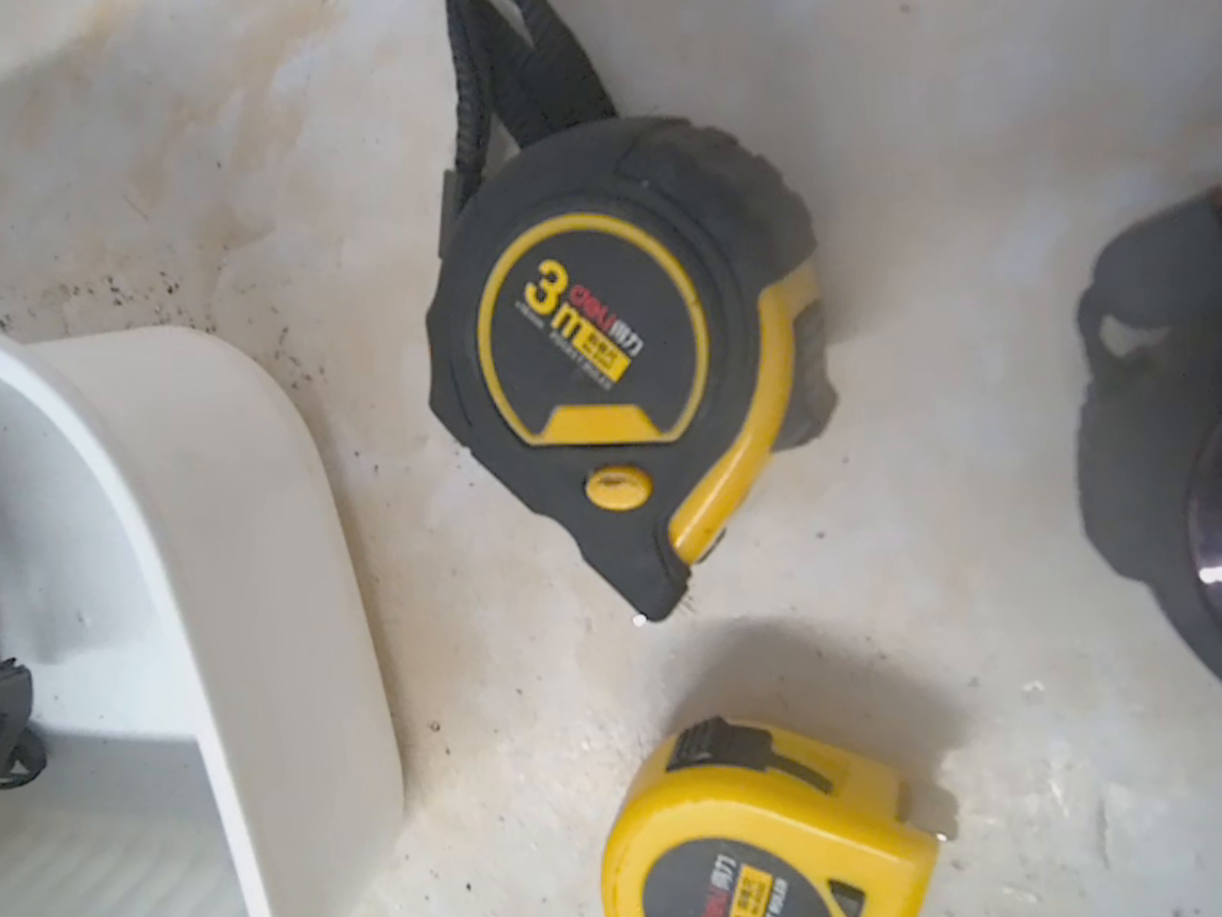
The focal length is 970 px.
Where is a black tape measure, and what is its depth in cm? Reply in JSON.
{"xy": [625, 316], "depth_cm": 14.8}
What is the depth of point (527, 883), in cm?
23.7
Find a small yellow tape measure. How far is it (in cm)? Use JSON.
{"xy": [770, 865], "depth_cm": 17.4}
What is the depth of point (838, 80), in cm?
15.4
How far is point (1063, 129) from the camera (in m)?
0.14
